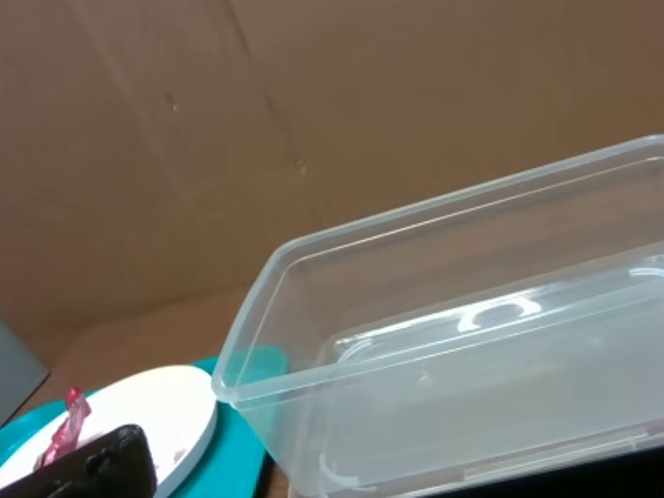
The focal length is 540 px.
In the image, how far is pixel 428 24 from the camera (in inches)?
20.92

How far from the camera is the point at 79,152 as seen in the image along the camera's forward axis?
651mm

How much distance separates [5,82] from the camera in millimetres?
625

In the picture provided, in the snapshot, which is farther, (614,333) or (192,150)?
(192,150)

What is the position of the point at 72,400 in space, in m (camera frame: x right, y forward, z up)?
(-0.209, 0.471, -0.124)

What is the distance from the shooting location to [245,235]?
67.0cm

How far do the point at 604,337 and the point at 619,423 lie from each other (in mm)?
70

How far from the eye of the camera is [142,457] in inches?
3.82

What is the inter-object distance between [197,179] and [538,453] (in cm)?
48.5

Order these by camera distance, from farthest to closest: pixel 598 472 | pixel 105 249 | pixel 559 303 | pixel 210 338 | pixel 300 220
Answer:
pixel 105 249, pixel 300 220, pixel 210 338, pixel 559 303, pixel 598 472

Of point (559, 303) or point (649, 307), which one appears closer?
point (649, 307)

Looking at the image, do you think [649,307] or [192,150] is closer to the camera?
[649,307]

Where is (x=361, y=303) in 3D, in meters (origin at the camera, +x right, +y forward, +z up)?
(0.027, 0.459, -0.047)

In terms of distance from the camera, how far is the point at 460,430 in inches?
11.56

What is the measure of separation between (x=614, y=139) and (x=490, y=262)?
0.251 meters

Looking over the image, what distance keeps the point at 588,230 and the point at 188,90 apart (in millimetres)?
430

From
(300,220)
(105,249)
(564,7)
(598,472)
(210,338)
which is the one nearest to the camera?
(598,472)

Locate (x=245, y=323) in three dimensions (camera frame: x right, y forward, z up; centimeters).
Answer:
(-5.3, 35.1, -4.7)

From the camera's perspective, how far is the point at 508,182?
403 mm

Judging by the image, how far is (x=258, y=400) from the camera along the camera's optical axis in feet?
0.924

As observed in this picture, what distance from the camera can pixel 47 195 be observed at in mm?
682

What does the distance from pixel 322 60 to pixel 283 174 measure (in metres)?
0.133

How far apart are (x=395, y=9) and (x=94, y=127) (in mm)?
353
